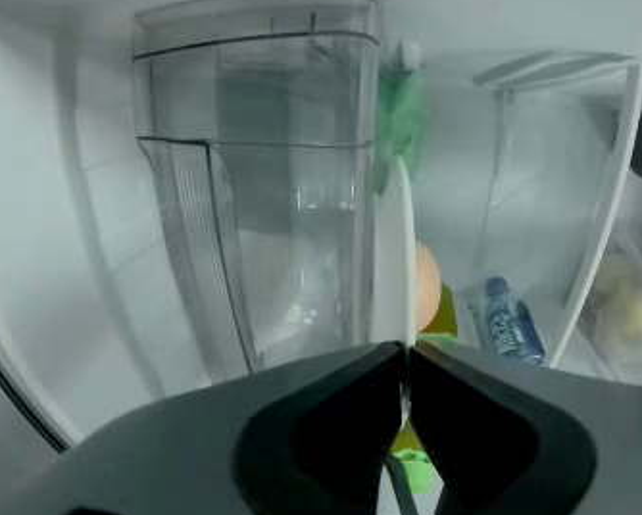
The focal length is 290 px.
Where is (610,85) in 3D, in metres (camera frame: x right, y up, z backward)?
(0.283, 0.167, -0.160)

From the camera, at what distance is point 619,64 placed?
9.1cm

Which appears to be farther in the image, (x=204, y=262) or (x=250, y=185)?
(x=204, y=262)

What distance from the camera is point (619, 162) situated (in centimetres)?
11.0

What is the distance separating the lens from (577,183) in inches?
13.33

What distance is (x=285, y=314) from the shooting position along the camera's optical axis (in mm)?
192

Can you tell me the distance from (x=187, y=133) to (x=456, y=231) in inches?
16.40

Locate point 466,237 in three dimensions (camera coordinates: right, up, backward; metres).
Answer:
(0.239, 0.028, -0.440)

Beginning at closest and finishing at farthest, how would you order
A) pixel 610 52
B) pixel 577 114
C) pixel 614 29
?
pixel 614 29 < pixel 610 52 < pixel 577 114

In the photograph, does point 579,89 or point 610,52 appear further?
point 579,89

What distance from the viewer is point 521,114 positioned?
12.55 inches

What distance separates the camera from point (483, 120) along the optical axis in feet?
1.127

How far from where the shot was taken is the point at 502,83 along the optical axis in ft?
0.865

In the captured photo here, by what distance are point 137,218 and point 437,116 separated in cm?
38.1

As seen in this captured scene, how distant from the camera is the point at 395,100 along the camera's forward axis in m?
0.270

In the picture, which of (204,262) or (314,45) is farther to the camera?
(204,262)

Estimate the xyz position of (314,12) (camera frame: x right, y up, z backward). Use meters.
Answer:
(-0.010, 0.109, -0.105)

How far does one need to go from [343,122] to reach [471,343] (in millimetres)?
411

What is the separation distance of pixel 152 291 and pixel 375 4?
22.9 cm

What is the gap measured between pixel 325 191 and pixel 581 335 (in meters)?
0.524

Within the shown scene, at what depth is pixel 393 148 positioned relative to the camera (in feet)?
0.948

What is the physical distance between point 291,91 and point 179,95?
6.3 cm

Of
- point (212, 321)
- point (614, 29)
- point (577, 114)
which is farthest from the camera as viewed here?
point (577, 114)
